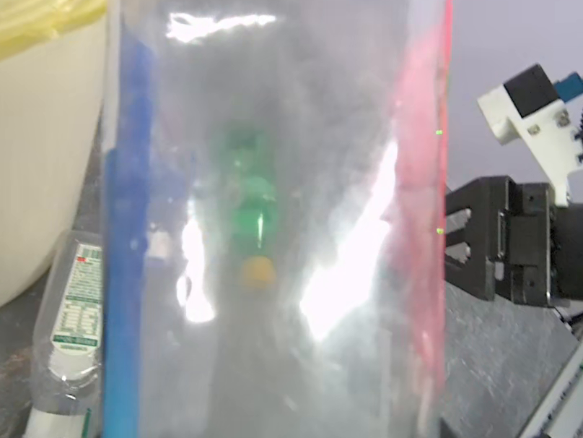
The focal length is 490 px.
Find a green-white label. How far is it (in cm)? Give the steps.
Pixel: (78, 316)
Edges: (73, 353), (89, 245)
Span in pixels = sqrt((89 - 73)**2 + (353 - 245)**2) = 109 px
Real span ~ 7.4 cm
Depth = focal length * real span / span in pixels = 490 * 7.4 / 109 = 33.3 cm
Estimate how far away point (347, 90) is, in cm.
7.2
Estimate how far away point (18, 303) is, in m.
0.388
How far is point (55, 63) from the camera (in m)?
0.218
